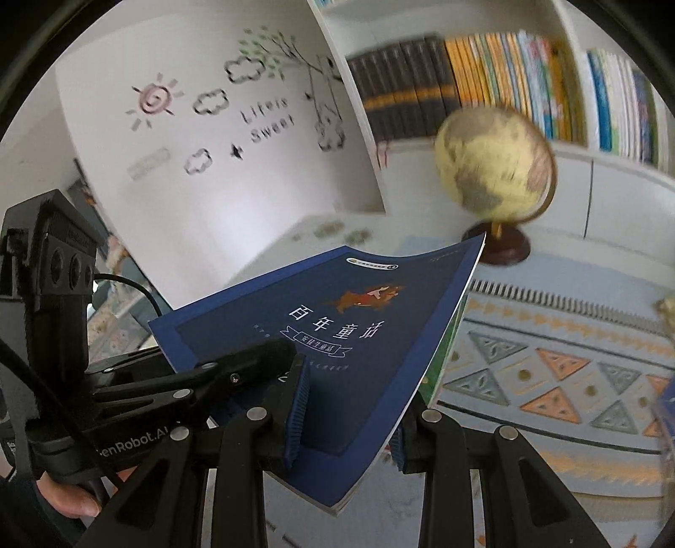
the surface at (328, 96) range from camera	1687 millimetres.
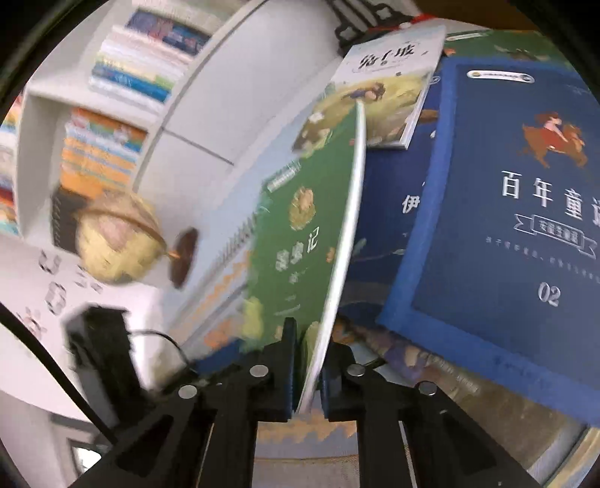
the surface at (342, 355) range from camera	95 millimetres.
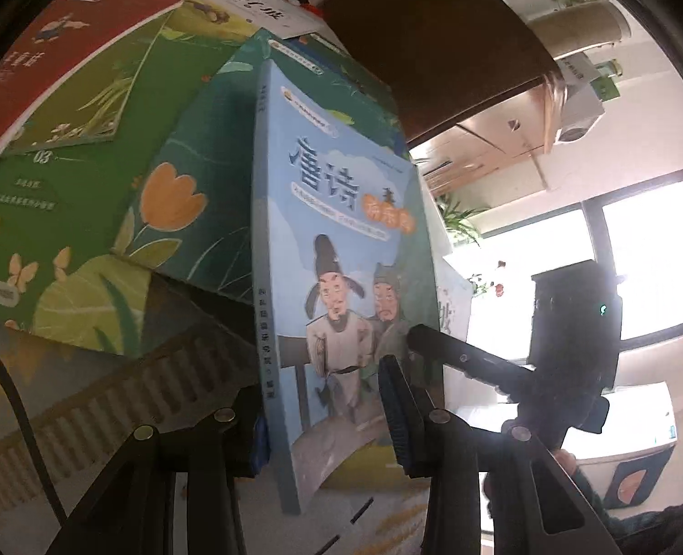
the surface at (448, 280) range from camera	279 millimetres.
